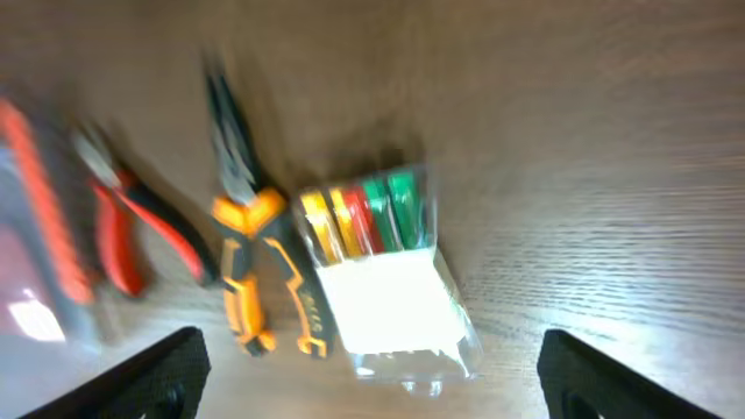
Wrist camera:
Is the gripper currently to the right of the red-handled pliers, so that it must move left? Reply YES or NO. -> YES.
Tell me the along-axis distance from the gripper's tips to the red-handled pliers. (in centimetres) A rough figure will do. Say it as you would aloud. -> Thirteen centimetres.
